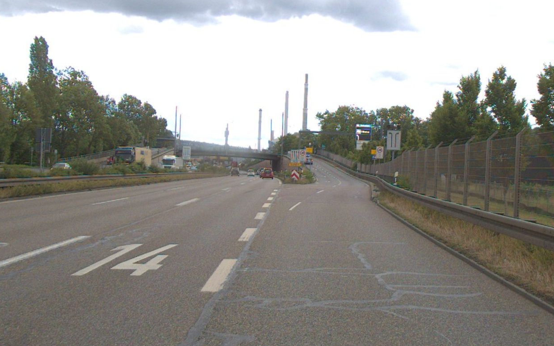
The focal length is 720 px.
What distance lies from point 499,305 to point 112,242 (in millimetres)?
8435

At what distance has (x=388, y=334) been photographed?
21.3ft

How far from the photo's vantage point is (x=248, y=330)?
657cm

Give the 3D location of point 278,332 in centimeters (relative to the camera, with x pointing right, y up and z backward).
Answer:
(2, -138, -654)

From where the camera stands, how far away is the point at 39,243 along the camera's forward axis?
13.9 meters

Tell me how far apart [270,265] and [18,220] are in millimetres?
11017

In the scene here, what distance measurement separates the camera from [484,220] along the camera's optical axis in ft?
44.0

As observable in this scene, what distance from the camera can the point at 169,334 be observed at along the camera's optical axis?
641 cm

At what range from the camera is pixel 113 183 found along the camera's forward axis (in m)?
46.7

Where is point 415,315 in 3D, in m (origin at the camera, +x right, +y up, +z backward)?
(1.43, -1.40, -7.37)

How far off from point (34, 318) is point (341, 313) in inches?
120

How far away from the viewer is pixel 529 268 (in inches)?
383

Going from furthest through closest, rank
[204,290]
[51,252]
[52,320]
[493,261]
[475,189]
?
[475,189] → [51,252] → [493,261] → [204,290] → [52,320]

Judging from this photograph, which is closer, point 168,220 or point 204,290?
point 204,290

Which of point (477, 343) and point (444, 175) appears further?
point (444, 175)

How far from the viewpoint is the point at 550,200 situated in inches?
487

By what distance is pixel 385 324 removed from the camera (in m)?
6.81

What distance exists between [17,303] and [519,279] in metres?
6.05

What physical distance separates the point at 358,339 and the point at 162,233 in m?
10.5

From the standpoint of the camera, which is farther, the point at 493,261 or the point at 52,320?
the point at 493,261

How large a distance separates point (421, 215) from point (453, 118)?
14.6m

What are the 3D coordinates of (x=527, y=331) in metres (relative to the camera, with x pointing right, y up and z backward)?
(2.32, -1.41, -6.56)

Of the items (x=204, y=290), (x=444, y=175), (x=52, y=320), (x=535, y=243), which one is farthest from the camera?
(x=444, y=175)
